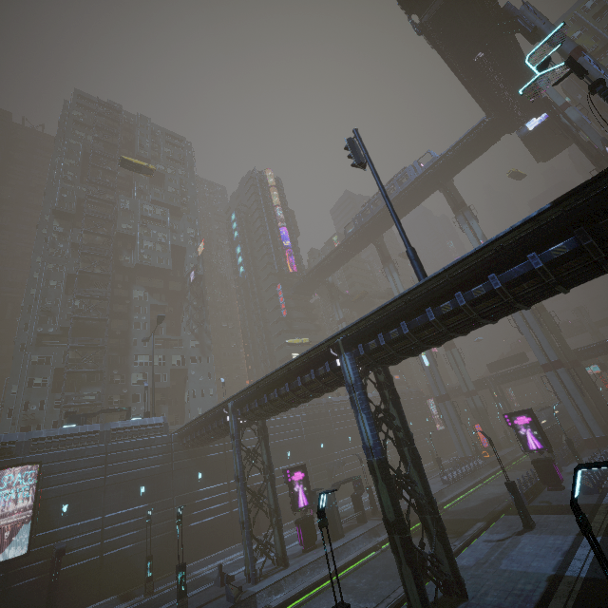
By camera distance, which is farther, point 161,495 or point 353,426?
point 353,426

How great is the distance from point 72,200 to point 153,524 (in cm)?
5220

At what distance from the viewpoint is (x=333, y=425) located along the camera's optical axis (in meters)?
47.7

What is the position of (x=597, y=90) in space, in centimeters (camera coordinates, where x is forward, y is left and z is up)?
(1405, -1354, 985)

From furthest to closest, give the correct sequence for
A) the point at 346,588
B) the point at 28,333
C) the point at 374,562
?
the point at 28,333 → the point at 374,562 → the point at 346,588

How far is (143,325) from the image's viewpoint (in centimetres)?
5156

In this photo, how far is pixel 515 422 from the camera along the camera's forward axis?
1044 inches

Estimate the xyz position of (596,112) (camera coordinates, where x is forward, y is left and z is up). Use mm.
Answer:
(58156, -55885, 36620)

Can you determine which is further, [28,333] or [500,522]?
[28,333]

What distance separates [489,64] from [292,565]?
5194 cm

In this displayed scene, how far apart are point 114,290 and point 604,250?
58.8 meters

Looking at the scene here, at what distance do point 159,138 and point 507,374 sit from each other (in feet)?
309

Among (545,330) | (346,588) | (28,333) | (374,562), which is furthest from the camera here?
(545,330)

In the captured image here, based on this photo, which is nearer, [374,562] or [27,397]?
[374,562]

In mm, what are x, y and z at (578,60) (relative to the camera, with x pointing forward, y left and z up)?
(24766, -22328, 19851)

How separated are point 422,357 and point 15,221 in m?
104

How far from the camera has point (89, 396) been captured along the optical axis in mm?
41125

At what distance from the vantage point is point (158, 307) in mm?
55562

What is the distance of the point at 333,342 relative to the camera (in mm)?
17281

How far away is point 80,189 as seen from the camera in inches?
2207

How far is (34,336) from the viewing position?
41719 millimetres

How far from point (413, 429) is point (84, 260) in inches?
2595

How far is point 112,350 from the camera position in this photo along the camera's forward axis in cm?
4675
